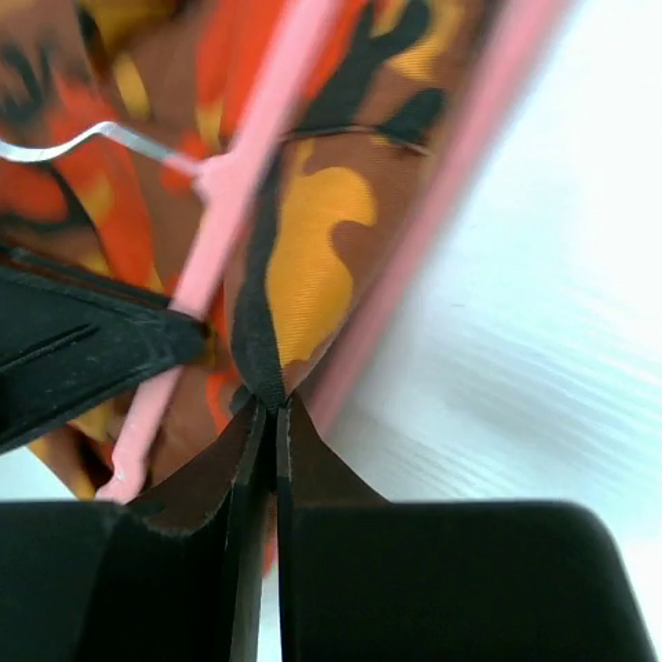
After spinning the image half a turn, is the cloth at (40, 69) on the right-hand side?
yes
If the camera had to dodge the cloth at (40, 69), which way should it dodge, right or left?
right
